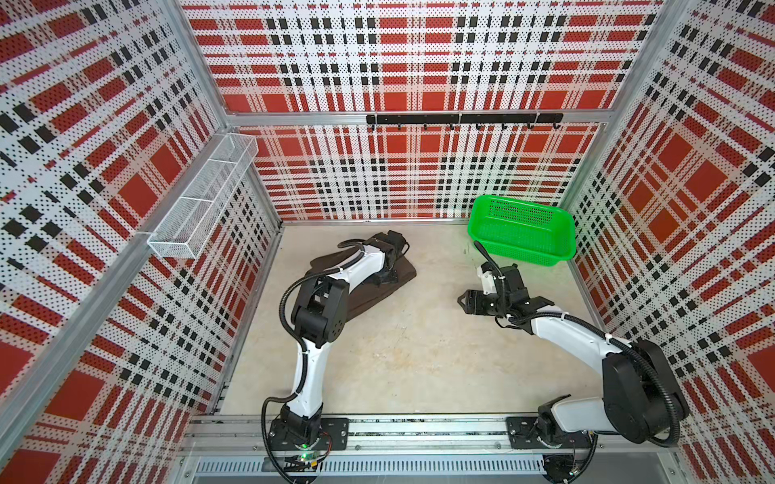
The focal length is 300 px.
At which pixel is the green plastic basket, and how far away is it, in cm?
(535, 232), 119.5 cm
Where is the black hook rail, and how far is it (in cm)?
(424, 119), 90.8 cm
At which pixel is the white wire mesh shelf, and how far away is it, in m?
(184, 231), 0.702 m
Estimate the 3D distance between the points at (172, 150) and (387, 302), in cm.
72.1
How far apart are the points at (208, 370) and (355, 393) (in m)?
0.433
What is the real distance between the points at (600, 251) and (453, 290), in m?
0.519
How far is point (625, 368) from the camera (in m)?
0.432
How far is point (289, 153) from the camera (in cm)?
104.3
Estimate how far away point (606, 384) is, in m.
0.456
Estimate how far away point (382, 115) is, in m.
0.904
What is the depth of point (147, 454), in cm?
64.4
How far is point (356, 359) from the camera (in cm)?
87.7
